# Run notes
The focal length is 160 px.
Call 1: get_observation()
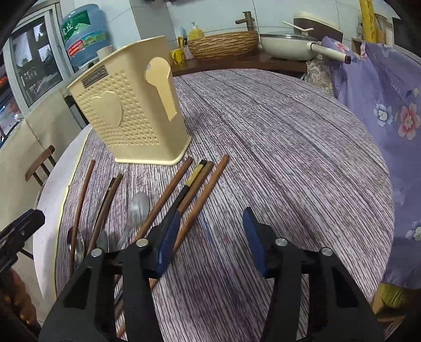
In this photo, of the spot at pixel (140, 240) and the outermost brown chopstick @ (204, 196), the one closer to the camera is the spot at pixel (140, 240).
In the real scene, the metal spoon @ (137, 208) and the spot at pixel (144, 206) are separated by 1.0 centimetres, point to point.
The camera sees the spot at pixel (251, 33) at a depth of 53.7 centimetres.
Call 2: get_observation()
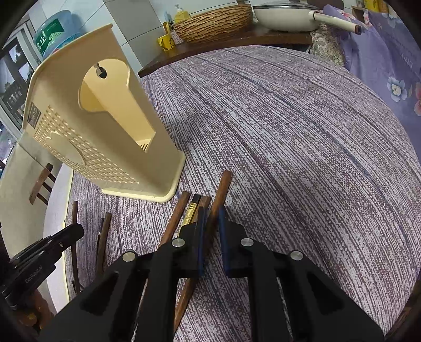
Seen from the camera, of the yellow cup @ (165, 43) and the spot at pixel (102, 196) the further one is the yellow cup @ (165, 43).
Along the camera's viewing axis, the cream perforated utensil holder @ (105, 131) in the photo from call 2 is 8.3 centimetres out.
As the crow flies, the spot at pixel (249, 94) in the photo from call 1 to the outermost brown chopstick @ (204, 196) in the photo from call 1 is 25.5 centimetres.
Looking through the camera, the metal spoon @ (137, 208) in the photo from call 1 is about 15.4 centimetres away.
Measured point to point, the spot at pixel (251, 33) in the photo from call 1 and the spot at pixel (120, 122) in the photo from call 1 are 74.7 centimetres apart.
